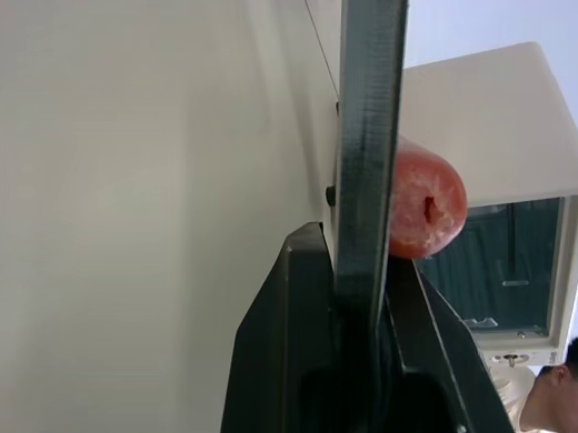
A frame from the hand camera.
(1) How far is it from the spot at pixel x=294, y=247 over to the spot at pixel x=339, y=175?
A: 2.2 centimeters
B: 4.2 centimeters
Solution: A
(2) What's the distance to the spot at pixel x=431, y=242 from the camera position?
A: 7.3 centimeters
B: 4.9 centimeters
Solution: A
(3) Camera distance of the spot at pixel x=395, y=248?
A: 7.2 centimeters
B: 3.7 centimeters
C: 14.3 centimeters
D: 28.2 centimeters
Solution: A
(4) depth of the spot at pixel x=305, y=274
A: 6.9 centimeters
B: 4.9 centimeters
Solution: A
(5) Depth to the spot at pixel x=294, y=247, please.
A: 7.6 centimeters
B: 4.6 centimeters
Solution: A
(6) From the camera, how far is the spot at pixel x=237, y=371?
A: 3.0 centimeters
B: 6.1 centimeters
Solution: B
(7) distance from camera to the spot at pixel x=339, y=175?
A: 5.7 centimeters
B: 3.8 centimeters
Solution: A
